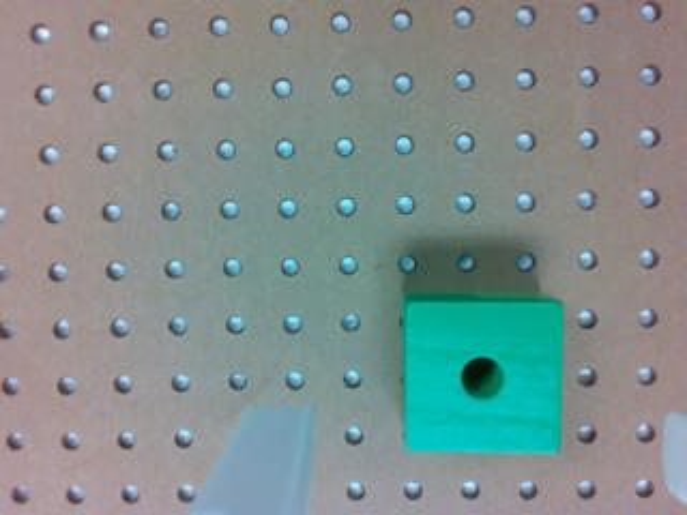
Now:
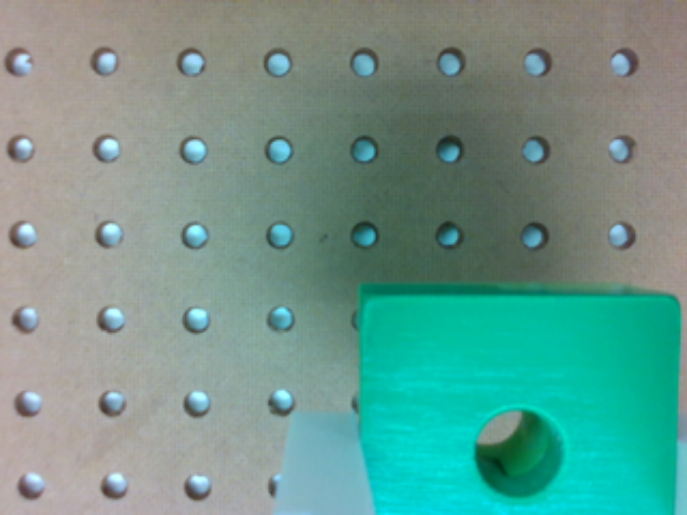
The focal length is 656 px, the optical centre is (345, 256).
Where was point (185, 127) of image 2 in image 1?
[282, 192]
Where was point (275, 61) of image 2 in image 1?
[342, 144]
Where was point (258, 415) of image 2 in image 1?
[336, 388]
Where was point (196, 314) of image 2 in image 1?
[291, 320]
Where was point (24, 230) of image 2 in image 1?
[174, 265]
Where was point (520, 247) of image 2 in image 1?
[516, 270]
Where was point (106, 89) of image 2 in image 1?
[227, 168]
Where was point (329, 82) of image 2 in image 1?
[380, 159]
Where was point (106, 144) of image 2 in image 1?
[228, 205]
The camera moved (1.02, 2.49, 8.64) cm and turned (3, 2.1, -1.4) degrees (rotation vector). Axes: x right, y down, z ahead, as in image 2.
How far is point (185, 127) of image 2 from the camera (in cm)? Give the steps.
In image 1: (282, 192)
Lens distortion: small
With the camera's turn undone = (282, 192) rotated by (-3, -2.1, 1.4) degrees = (259, 225)
Disparity in y = 225 − 127 = 98 px
Pixels from centre = 225 − 256 = -31 px
Depth = (focal length × move down − pixels from centre × move ahead) ÷ disparity = (656 × 2.49 − (-31) × 8.64) ÷ 98 = (1633.44 − (-267.84)) ÷ 98 = 1901.28 ÷ 98 = 19.4 cm
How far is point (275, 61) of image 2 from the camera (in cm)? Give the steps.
In image 1: (342, 144)
Lens distortion: small
With the camera's turn undone = (342, 144) rotated by (-3, -2.1, 1.4) degrees = (320, 179)
Disparity in y = 179 − 61 = 118 px
Pixels from centre = 179 − 256 = -77 px
Depth = (focal length × move down − pixels from centre × move ahead) ÷ disparity = (656 × 2.49 − (-77) × 8.64) ÷ 118 = (1633.44 − (-665.28)) ÷ 118 = 2298.72 ÷ 118 = 19.5 cm
